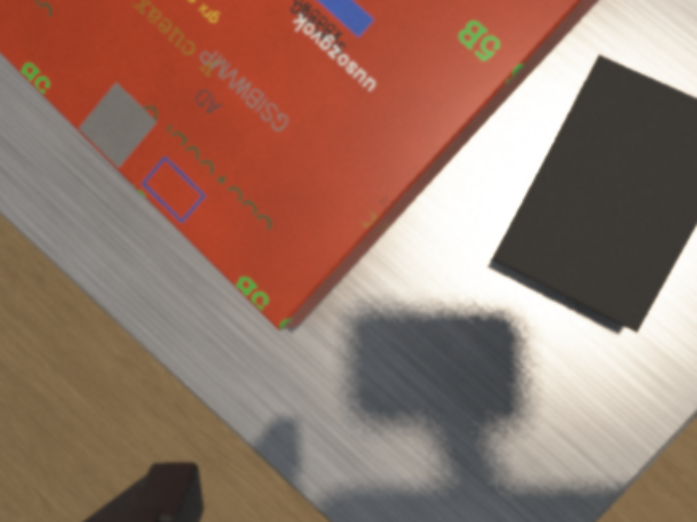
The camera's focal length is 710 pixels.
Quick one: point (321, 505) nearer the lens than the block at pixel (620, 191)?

No.

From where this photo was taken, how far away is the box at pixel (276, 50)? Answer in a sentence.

Measured from the camera, the box at pixel (276, 50) is 0.197 metres away.

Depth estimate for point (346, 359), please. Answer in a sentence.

Point (346, 359) is at a depth of 0.214 metres.

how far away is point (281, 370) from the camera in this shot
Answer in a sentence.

The depth of point (281, 370) is 0.219 metres.

